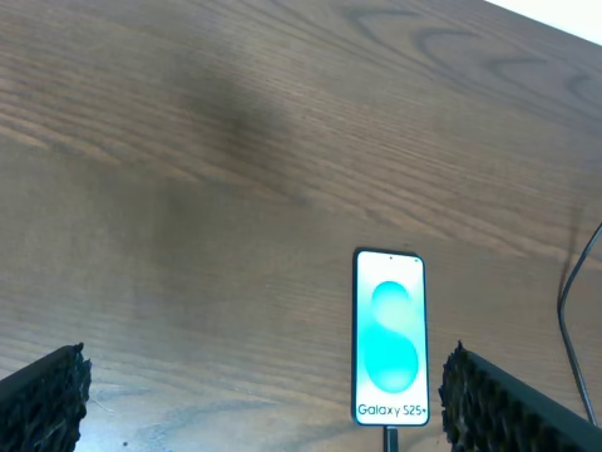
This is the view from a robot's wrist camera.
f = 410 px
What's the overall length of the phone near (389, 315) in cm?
15.8

